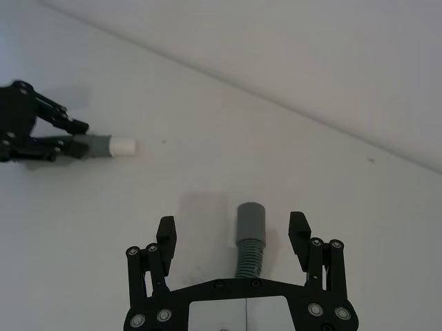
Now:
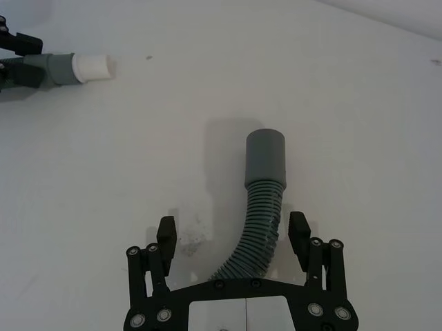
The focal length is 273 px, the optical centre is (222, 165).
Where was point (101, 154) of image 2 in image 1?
[127, 213]
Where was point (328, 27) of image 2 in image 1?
[296, 129]
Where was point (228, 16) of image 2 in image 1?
[224, 115]
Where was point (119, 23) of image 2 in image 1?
[143, 114]
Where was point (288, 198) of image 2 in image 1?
[267, 255]
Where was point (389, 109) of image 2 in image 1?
[339, 192]
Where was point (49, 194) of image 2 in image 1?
[83, 242]
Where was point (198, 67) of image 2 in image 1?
[202, 151]
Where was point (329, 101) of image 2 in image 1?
[297, 183]
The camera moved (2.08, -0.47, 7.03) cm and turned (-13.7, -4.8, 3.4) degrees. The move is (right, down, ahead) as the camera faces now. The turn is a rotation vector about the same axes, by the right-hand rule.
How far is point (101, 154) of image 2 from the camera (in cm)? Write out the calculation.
Same point in image 1: (127, 213)
Lens distortion: small
With the camera's turn undone = (127, 213) rotated by (13.7, 4.8, -3.4) degrees = (154, 152)
Shift in x = 154 - 101 = 53 px
Pixels from centre = 154 - 222 = -68 px
Depth = (focal length × move right - pixels from centre × move ahead) / shift = (273 × 2.08 - (-68) × 7.03) / 53 = (567.84 - (-478.04)) / 53 = 1045.88 / 53 = 19.7 cm
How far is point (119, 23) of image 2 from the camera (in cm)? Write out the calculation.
Same point in image 1: (143, 114)
Lens distortion: small
With the camera's turn undone = (143, 114) rotated by (13.7, 4.8, -3.4) degrees = (157, 48)
Shift in x = 157 - 119 = 38 px
Pixels from centre = 157 - 222 = -65 px
Depth = (focal length × move right - pixels from centre × move ahead) / shift = (273 × 2.08 - (-65) × 7.03) / 38 = (567.84 - (-456.95)) / 38 = 1024.79 / 38 = 27.0 cm
